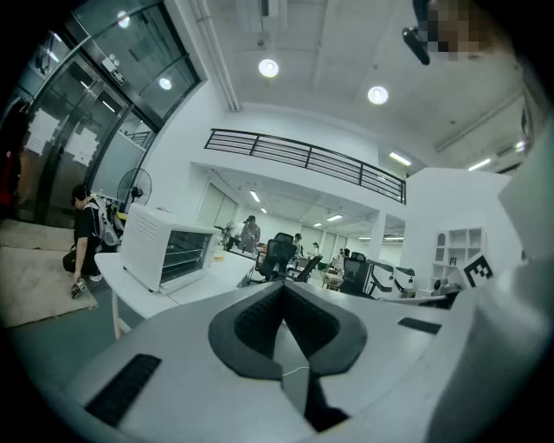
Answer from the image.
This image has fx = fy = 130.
Camera distance of the spot at pixel 269,159? I need it in centimetres. A rough figure will do. Use a full sentence.
=> The spot at pixel 269,159 lies at roughly 308cm from the camera.
From where this photo was taken, how far away is the spot at pixel 293,107? I need it in centimetres. A rough figure will do. Use a full sentence.
=> The photo places the spot at pixel 293,107 at a depth of 333cm.
Which is farther away in this picture, the spot at pixel 304,185 or the spot at pixel 228,113? Use a full sentence.
=> Looking at the spot at pixel 304,185 and the spot at pixel 228,113, the one further back is the spot at pixel 228,113.
Estimate the distance from the camera to the spot at pixel 296,131. I need it in centimetres. A rough figure will do. Use a full sentence.
=> The spot at pixel 296,131 lies at roughly 347cm from the camera.
Please tell me the depth of the spot at pixel 342,170 as seen from the camera. I need it in centimetres. A rough figure will do. Use a full sentence.
=> The camera is separated from the spot at pixel 342,170 by 319cm.
